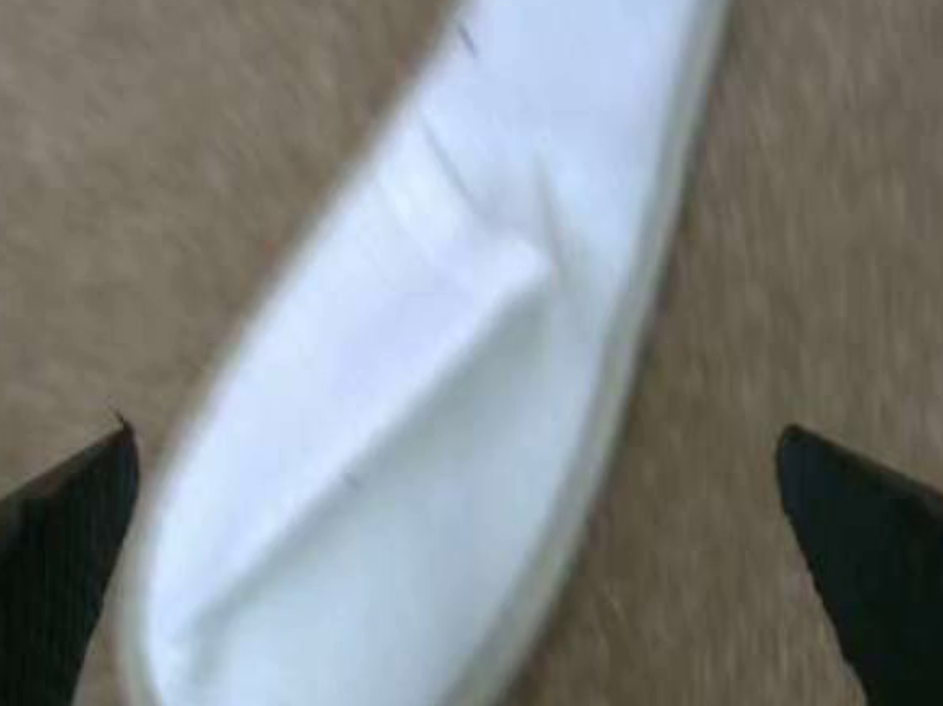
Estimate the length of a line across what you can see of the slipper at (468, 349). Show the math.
Physical size ≈ 10.5 cm
Edges: (290, 260), (621, 426)
Size in the image = sqrt((621 - 290)^2 + (426 - 260)^2) = 370 px
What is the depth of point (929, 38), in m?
0.225
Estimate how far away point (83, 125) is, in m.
0.290
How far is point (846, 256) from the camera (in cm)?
21.0
